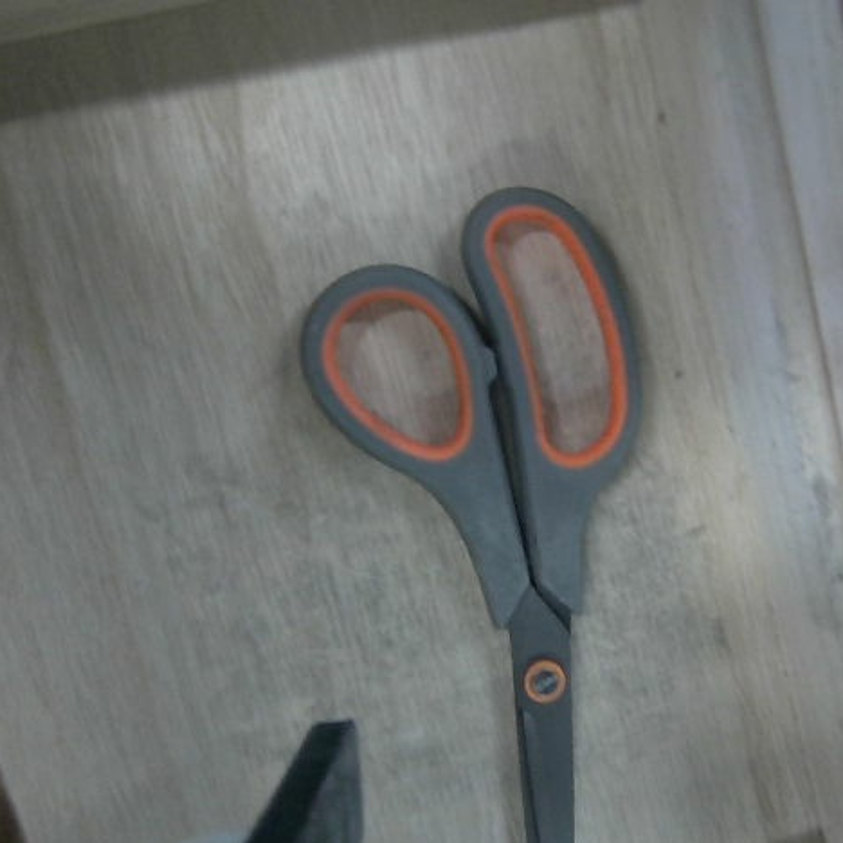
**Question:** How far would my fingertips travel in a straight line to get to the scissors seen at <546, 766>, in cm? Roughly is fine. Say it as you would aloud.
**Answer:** six centimetres

